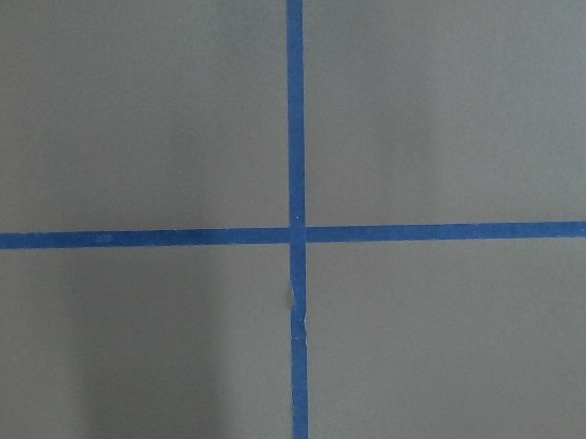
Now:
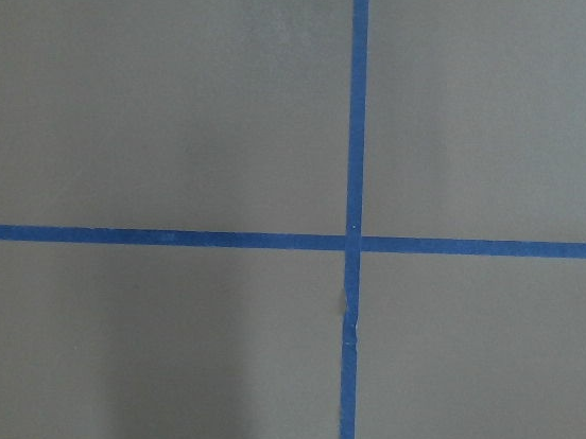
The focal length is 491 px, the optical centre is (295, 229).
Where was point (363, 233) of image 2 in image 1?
[307, 224]
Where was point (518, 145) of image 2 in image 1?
[463, 126]
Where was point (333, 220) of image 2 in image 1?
[276, 211]
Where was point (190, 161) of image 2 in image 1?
[124, 157]
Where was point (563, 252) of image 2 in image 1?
[513, 234]
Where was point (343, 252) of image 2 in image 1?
[287, 245]
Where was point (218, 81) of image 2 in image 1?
[148, 72]
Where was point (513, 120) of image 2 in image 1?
[457, 100]
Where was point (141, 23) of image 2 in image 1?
[65, 15]
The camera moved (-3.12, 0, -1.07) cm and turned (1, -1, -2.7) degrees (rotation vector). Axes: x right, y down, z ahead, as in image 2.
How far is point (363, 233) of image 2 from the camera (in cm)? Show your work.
Same point in image 1: (307, 224)
Lens distortion: small
Without the rotation = (307, 224) rotated by (-1, 1, 2.7) degrees = (316, 233)
Shift in x = 316 - 363 = -47 px
Pixels from centre = 316 - 295 = 21 px
Depth = (focal length · move right - pixels from centre · move ahead) / shift = (491 · (-3.12) - 21 · (-1.07)) / (-47) = (-1531.92 - (-22.47)) / (-47) = -1509.45 / (-47) = 32.1 cm
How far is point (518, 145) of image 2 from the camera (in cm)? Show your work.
Same point in image 1: (463, 126)
Lens distortion: small
Without the rotation = (463, 126) rotated by (-1, 1, 2.7) degrees = (477, 143)
Shift in x = 477 - 518 = -41 px
Pixels from centre = 477 - 295 = 182 px
Depth = (focal length · move right - pixels from centre · move ahead) / shift = (491 · (-3.12) - 182 · (-1.07)) / (-41) = (-1531.92 - (-194.74)) / (-41) = -1337.18 / (-41) = 32.6 cm
